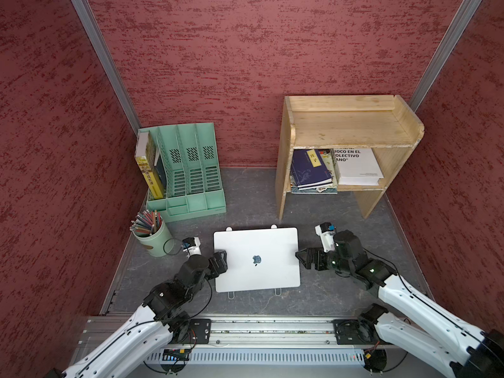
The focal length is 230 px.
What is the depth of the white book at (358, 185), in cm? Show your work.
Edges: (338, 185), (378, 185)
Physical span ≈ 14.9 cm
Span in pixels = 378 - 338 = 40 px
Depth = focal length × physical span / span in pixels = 230 × 14.9 / 40 = 85.7 cm
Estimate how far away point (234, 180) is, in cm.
117.9
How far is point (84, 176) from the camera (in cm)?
75.1
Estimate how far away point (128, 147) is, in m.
1.010
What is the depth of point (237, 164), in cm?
125.5
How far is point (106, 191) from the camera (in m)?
0.884
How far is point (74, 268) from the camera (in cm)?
71.7
